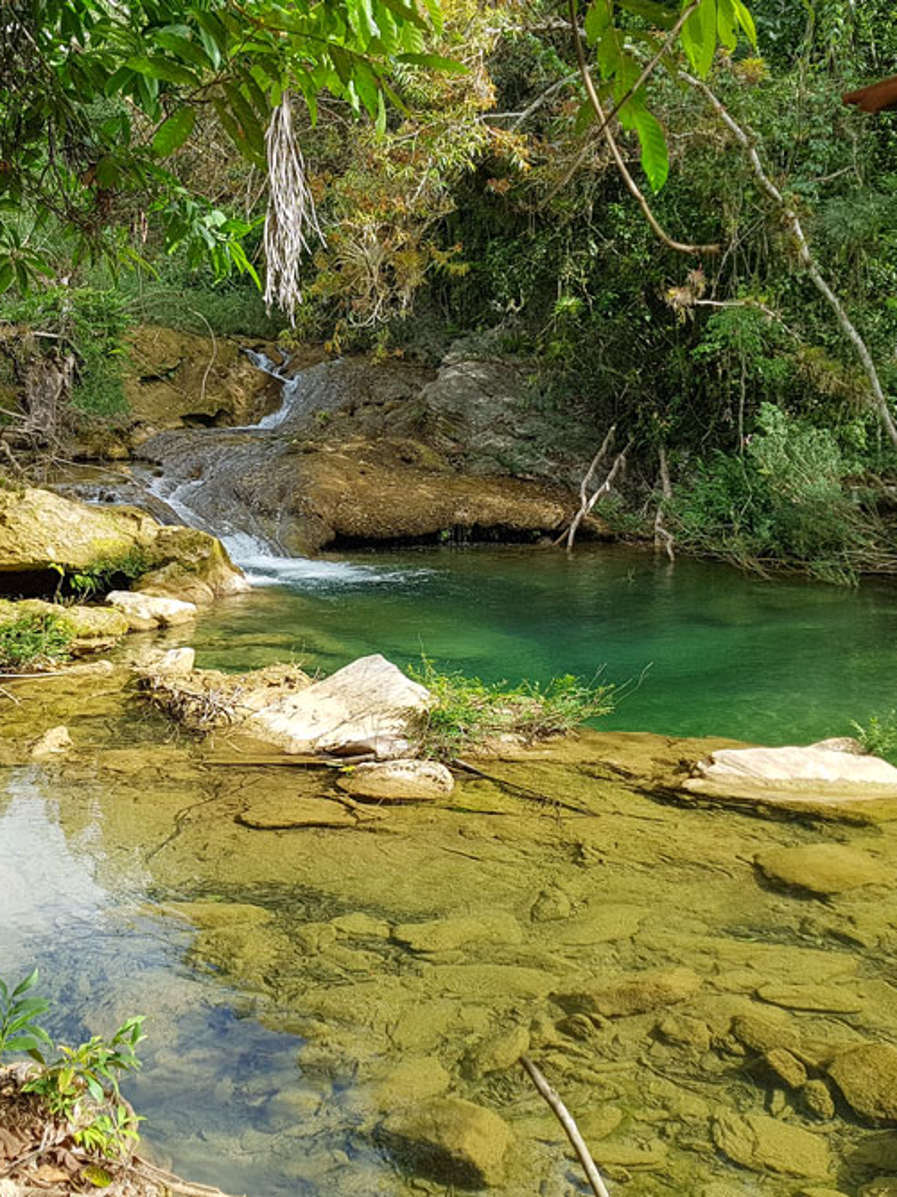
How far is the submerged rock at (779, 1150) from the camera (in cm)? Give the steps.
Edges: (710, 1132), (833, 1157)
Actual span ≈ 32.3 cm
Span in the image = √((833 - 710)² + (1157 - 1132)²) = 126 px
Focal length ≈ 1090 px
Depth = focal length · actual span / span in the image = 1090 · 32.3 / 126 = 279.4 cm
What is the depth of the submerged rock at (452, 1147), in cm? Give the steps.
Edges: (379, 1123), (505, 1159)
Actual span ≈ 34.2 cm
Span in the image = √((505 - 379)² + (1159 - 1123)²) = 131 px
Depth = focal length · actual span / span in the image = 1090 · 34.2 / 131 = 284.6 cm
